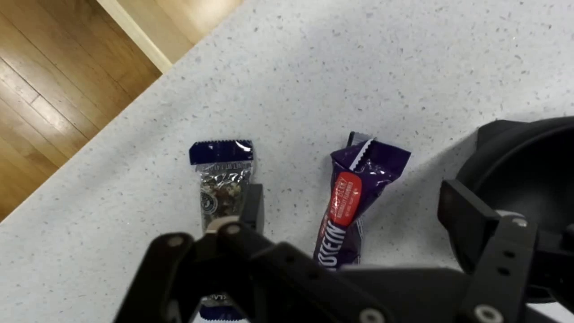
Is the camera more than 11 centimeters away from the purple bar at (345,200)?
yes
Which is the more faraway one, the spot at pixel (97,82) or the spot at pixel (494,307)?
spot at pixel (97,82)
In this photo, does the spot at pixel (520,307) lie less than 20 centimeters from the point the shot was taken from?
yes
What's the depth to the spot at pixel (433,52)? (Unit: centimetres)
21.1
